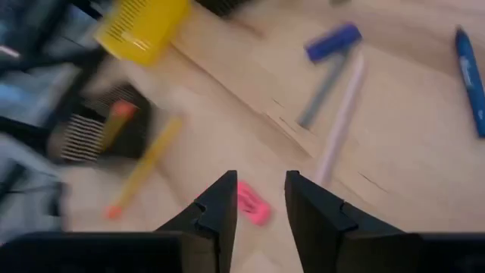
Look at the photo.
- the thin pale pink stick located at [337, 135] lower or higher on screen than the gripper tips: higher
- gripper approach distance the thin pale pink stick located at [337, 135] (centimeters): 10.5
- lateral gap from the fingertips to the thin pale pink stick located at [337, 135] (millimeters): 73 right
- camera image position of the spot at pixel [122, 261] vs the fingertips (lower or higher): lower
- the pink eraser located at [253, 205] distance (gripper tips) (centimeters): 12.6
